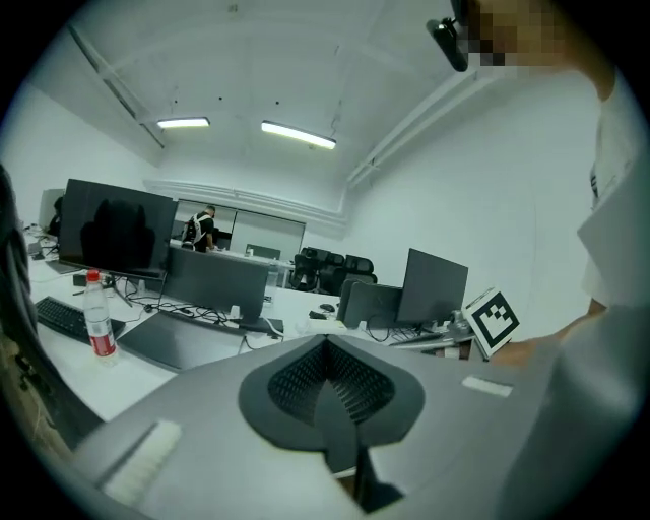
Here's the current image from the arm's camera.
### Along the viewing direction, how far away is the spot at (317, 167)?
A) 11 feet
B) 22 feet
A

### Distance to the spot at (254, 210) exceeds distance to the spot at (268, 195) by how much?
A) 7 feet
B) 1 foot
C) 4 feet
D) 2 feet
D

### Need depth of the spot at (272, 148) from the camera.
A) 32 feet
B) 18 feet
C) 5 feet
D) 10 feet
D

### Can you tell how far the spot at (313, 197) is from the camera?
A) 26 feet
B) 17 feet
C) 7 feet
D) 11 feet
D

### What distance is the spot at (283, 183) from the camera at?
A) 11 feet
B) 23 feet
C) 5 feet
D) 48 feet
A

### I want to know how far the spot at (339, 241) is from the camera.
A) 13 feet
B) 5 feet
C) 3 feet
D) 8 feet
A

### How far off is the spot at (339, 241) from the spot at (254, 210)?
A) 7 feet
B) 16 feet
A

